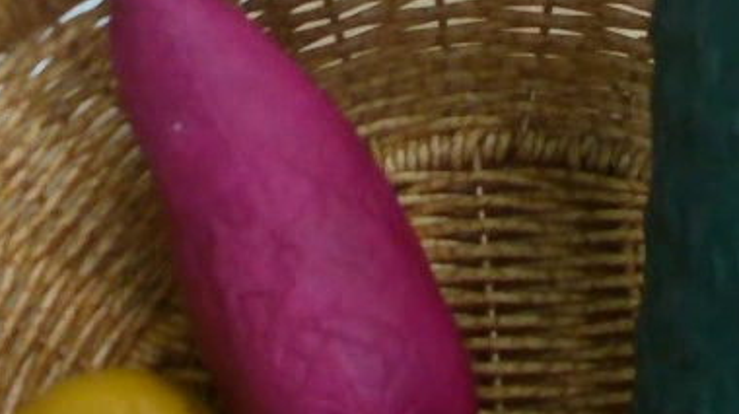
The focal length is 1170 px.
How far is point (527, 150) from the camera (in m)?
0.261
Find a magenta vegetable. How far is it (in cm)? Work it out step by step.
Location: (333, 348)
Edges: (182, 283), (394, 190)
Span in pixels = sqrt((394 - 182)^2 + (283 - 190)^2) = 232 px
True span: about 4.2 cm
Distance from the camera = focal length * true span / span in pixels = 1170 * 4.2 / 232 = 21.2 cm
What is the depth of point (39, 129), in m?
0.234
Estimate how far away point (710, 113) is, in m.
0.160
